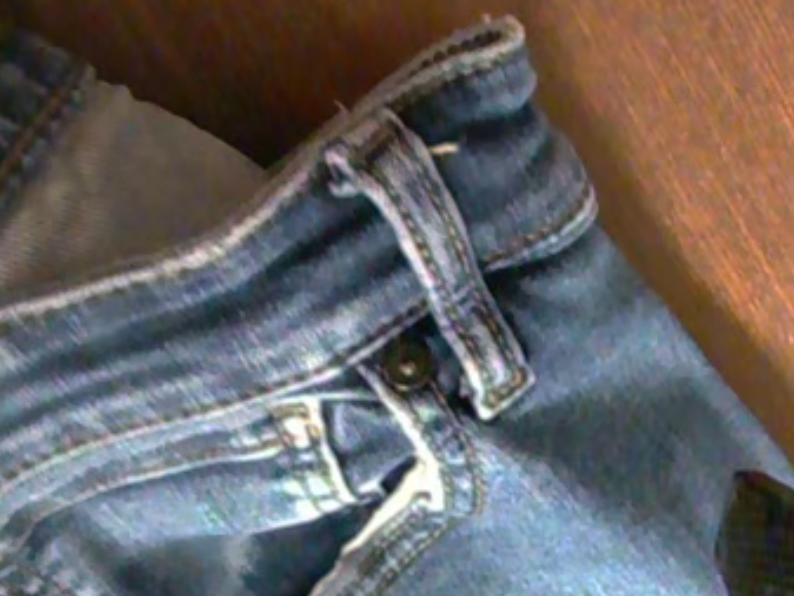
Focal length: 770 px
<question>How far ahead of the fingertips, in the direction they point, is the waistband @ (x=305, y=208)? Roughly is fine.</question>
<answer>About 0.04 metres.</answer>
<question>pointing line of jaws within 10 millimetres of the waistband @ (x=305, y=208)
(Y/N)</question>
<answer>N.</answer>
